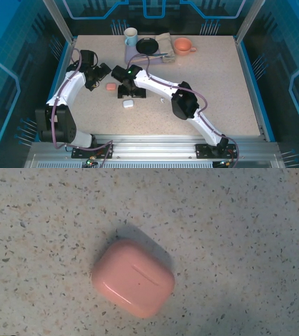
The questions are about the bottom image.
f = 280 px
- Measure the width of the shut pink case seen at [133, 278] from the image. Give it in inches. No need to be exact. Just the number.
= 2
